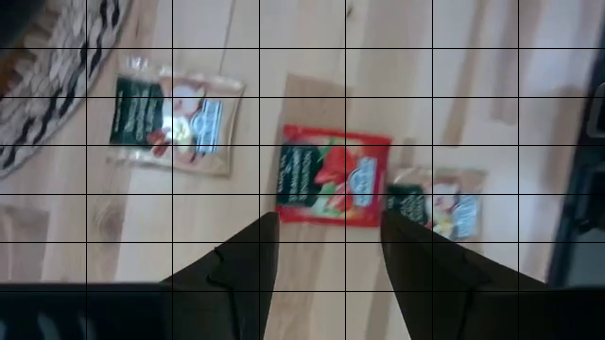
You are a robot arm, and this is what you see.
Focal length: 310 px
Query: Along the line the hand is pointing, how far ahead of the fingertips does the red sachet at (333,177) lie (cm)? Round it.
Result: 10 centimetres
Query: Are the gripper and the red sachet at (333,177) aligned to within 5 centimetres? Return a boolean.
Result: True
